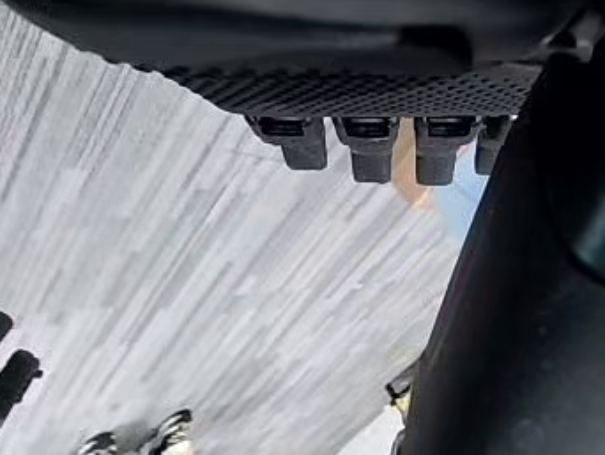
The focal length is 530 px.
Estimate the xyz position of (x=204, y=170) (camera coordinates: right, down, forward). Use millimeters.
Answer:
(-168, -101, 1010)

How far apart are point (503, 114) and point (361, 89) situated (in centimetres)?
3.1

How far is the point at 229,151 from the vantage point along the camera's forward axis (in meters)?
1.00

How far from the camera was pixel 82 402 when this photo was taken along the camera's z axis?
144.1cm

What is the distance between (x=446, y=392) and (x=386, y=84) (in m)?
0.05

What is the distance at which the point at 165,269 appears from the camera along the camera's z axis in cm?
118.4

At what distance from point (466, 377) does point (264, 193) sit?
1.09 metres

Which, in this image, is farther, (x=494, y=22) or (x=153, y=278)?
(x=153, y=278)

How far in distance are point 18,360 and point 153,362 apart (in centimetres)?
119.0

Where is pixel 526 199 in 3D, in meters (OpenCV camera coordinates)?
(0.022, -0.003, 0.050)

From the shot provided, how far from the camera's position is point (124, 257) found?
3.586ft

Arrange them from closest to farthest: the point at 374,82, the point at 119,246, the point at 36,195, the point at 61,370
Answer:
the point at 374,82, the point at 36,195, the point at 119,246, the point at 61,370

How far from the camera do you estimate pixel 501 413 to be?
0.06m

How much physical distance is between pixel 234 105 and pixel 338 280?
1.56 metres

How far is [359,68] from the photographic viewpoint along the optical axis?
63 millimetres

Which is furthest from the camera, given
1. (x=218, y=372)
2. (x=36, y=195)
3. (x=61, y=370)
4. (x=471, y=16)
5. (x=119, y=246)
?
(x=218, y=372)

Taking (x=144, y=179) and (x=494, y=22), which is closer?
(x=494, y=22)

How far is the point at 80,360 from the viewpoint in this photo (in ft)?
4.25

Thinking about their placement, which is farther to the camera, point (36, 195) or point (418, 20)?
point (36, 195)

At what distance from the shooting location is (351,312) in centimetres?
190.5

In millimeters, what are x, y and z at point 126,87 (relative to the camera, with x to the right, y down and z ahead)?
(-237, -195, 814)

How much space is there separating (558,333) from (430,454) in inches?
1.07

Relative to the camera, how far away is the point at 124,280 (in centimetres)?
114.8
